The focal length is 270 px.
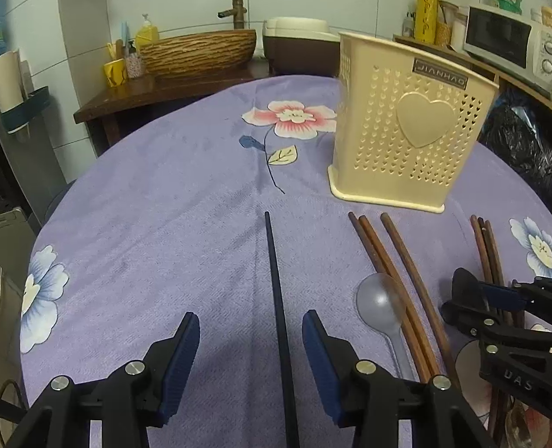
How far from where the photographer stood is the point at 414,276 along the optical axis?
7.39 inches

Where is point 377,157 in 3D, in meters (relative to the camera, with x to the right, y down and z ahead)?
(0.091, -0.060, 0.222)

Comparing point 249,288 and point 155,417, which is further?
point 249,288

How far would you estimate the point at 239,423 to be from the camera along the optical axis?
4.44 inches

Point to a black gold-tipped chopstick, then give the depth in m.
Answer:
(279, 305), 0.169 m

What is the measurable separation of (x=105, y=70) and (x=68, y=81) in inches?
9.15

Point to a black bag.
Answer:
(524, 149)

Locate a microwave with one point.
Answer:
(511,41)

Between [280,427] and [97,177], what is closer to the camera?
[280,427]

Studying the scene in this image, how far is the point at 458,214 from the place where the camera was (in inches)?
9.91

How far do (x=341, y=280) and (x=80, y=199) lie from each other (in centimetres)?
28.7

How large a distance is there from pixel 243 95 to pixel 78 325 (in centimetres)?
45.5

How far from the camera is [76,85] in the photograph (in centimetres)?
57.7

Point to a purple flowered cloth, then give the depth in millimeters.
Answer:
(164,219), 222 millimeters

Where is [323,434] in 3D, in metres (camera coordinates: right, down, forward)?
(0.030, 0.113, 0.110)

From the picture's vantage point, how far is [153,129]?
0.371 m

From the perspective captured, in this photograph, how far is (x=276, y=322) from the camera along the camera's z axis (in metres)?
0.160

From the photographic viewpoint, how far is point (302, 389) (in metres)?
0.130

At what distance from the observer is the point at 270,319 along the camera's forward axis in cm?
16.1

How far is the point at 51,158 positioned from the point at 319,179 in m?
0.931

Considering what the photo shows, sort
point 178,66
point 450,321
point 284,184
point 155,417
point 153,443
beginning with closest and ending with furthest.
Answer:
point 155,417, point 153,443, point 450,321, point 284,184, point 178,66
